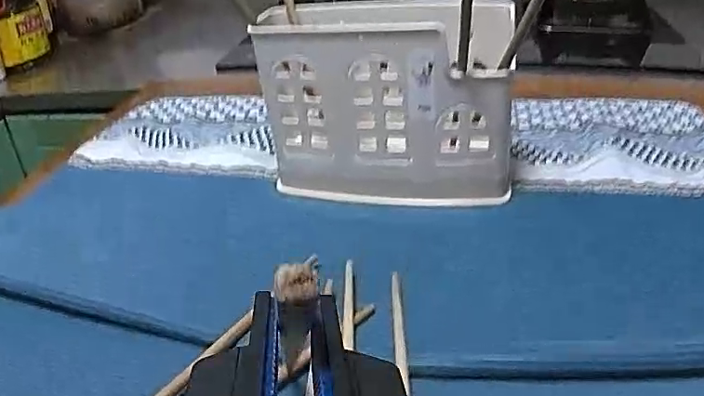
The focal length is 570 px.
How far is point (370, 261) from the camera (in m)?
0.388
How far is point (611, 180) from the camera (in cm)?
41.7
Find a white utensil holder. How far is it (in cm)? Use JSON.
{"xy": [373, 116], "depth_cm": 41.8}
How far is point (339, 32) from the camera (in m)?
0.385
